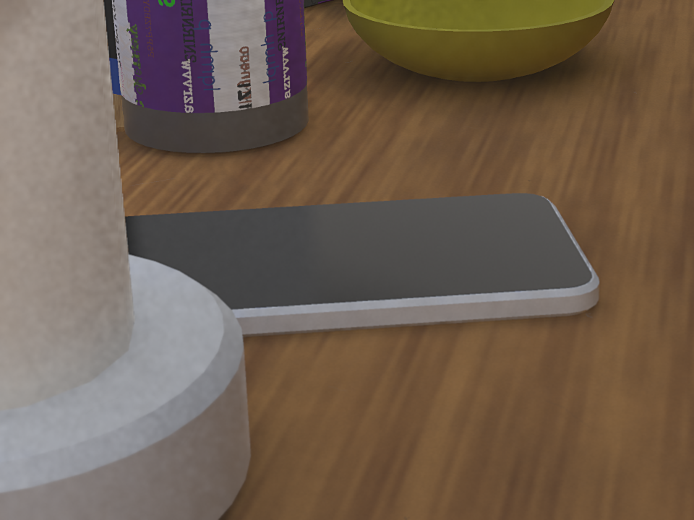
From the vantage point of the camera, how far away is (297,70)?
0.527 metres

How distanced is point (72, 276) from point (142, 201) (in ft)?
0.661

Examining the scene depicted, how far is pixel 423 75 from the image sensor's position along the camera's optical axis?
60.5 cm

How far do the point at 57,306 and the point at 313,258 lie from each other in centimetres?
14.0

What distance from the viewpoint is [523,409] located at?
0.346 metres

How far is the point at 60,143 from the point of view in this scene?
0.271 m

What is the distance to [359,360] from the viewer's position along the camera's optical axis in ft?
1.219

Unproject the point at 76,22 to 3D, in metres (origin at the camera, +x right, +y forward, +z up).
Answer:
(-0.050, 0.270, 0.044)

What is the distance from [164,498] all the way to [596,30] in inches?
14.04

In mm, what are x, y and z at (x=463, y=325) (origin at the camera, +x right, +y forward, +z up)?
(31, 389, -18)

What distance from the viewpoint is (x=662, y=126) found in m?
0.535

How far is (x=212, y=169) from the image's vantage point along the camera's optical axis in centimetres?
50.7

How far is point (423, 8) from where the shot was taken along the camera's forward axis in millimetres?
649

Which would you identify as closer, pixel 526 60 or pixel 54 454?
pixel 54 454

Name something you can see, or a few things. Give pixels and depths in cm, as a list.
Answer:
- bowl [477, 45]: 55.7 cm

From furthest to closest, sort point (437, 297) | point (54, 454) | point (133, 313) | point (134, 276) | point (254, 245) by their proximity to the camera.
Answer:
1. point (254, 245)
2. point (437, 297)
3. point (134, 276)
4. point (133, 313)
5. point (54, 454)

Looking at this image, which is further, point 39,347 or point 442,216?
point 442,216

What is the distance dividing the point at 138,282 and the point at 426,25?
0.339 meters
